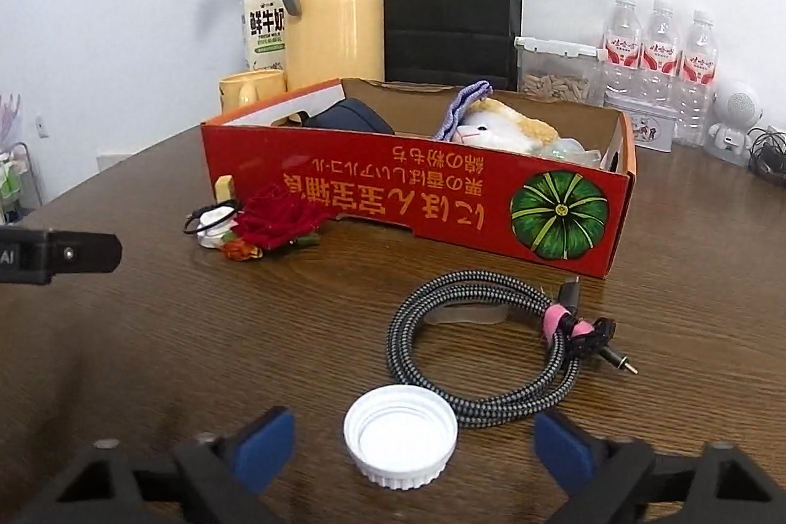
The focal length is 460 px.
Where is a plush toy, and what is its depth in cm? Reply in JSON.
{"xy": [502, 127], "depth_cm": 32.2}
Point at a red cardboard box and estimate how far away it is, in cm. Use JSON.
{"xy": [447, 205], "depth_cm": 28.7}
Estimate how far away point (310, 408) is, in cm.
19.0
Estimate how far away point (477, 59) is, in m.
0.591
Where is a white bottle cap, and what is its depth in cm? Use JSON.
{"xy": [400, 437], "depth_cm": 16.1}
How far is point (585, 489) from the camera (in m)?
0.072
